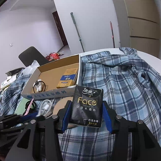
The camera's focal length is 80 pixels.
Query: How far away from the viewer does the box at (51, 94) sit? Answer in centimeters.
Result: 20.8 cm
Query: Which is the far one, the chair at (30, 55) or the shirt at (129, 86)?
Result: the chair
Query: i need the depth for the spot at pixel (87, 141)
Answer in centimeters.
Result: 11.3 cm
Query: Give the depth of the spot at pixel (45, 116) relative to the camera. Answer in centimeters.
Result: 15.6 cm
